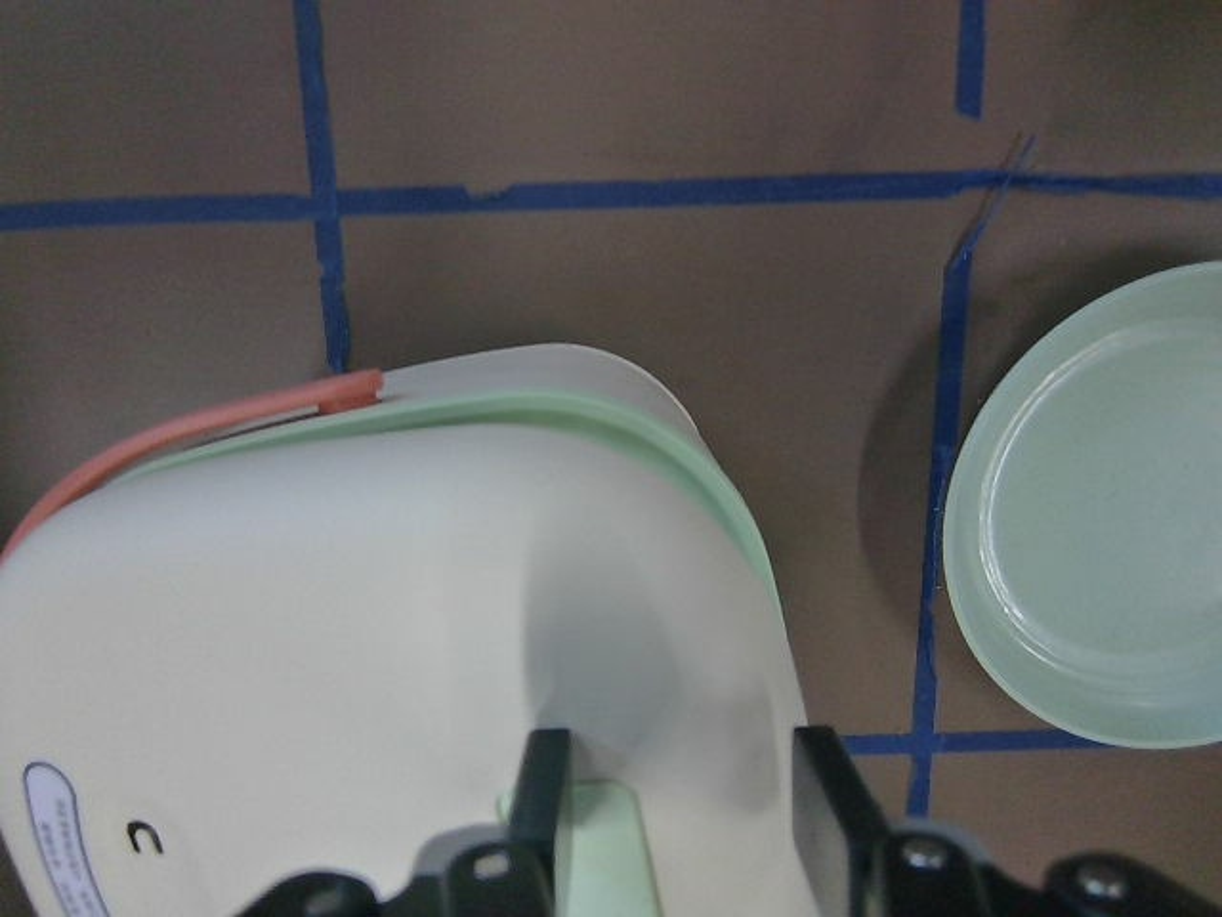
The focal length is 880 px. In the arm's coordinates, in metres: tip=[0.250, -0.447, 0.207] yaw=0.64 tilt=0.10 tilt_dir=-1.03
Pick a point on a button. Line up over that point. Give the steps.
Button: at (606, 854)
Where the gripper would land: (680, 767)
Error right in the image ≈ -0.014 m
Error up in the image ≈ -0.013 m
Image right, in the arm's axes = (cos(yaw), sin(yaw)) = (cos(0.64), sin(0.64)) = (0.802, 0.597)
Image up, in the arm's axes = (-sin(yaw), cos(yaw)) = (-0.597, 0.802)
Move = error right × image right + error up × image up = -0.014 × (0.802, 0.597) + (-0.013) × (-0.597, 0.802) = (-0.003, -0.019) m
New position = tip + move = (0.250, -0.447) + (-0.003, -0.019) = (0.247, -0.466) m
Distance to move = √((-0.003)² + (-0.019)²) = 0.019 m
Lined up before the move (within 0.02 m)? 0.019 < 0.02, so yes
